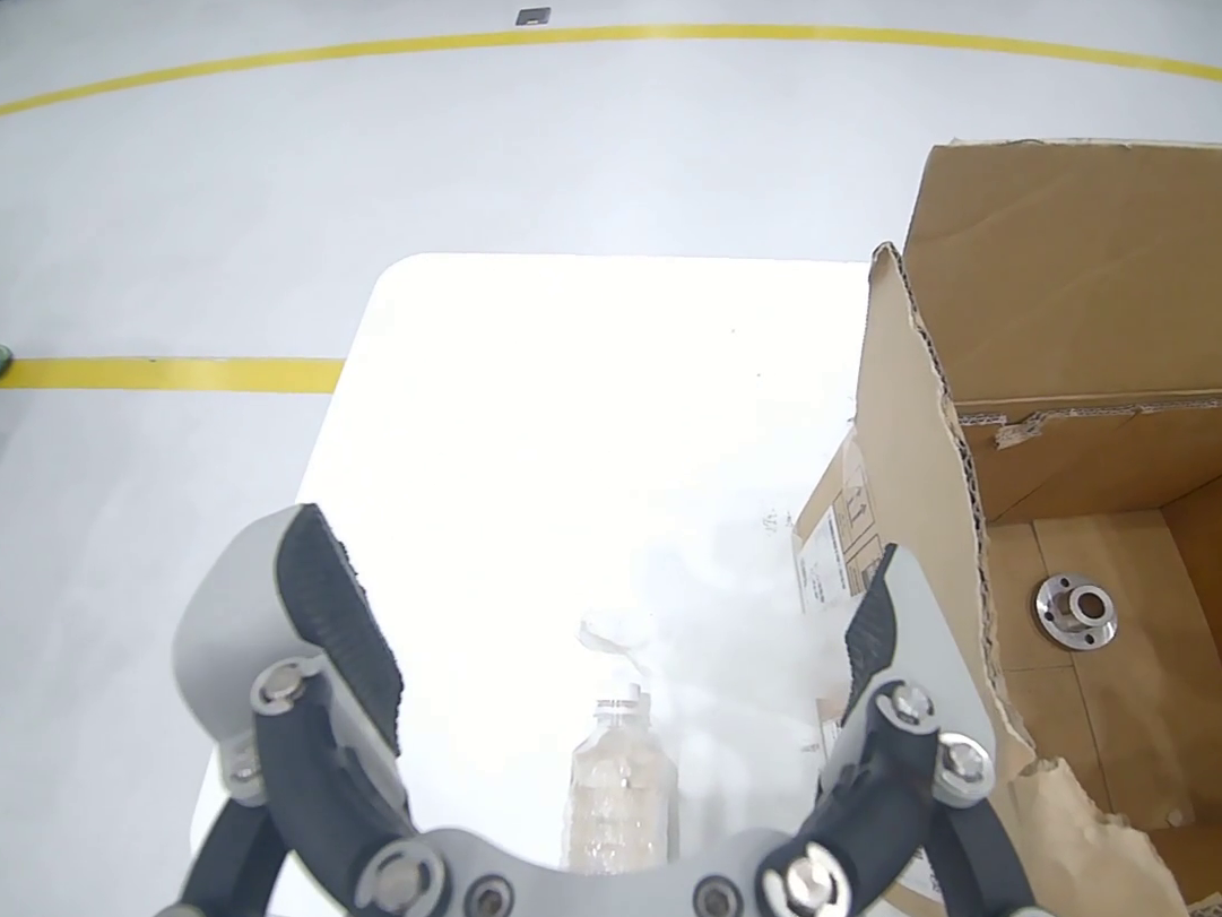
### Which is at less depth: the small round metal flange or the open cardboard box? Answer in a sentence.
It's the open cardboard box.

### What's the grasp width for the small round metal flange? Tell me briefly.
Just about 0.055 m.

